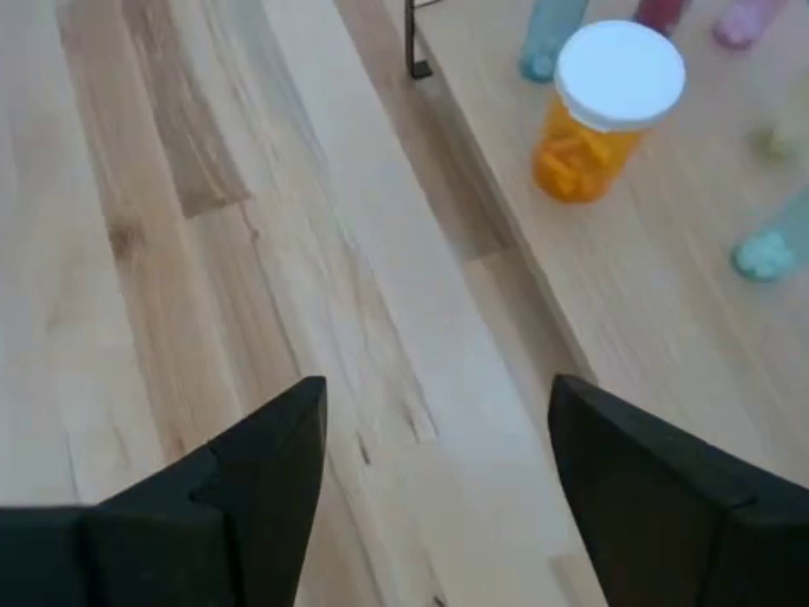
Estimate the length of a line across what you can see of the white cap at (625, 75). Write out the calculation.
Physical size ≈ 4.6 cm
Endpoints: (555, 75), (685, 75)
Size in pixels = 685 − 555 = 130 px
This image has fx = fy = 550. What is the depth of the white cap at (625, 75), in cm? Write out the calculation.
Distance = focal length × physical size ÷ size in pixels = 550 × 4.6 ÷ 130 = 19.5 cm
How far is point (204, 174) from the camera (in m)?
0.321
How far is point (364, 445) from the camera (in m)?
0.267
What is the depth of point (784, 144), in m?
0.252
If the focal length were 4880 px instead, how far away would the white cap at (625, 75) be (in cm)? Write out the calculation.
Distance = focal length × physical size ÷ size in pixels = 4880 × 4.6 ÷ 130 = 172.7 cm
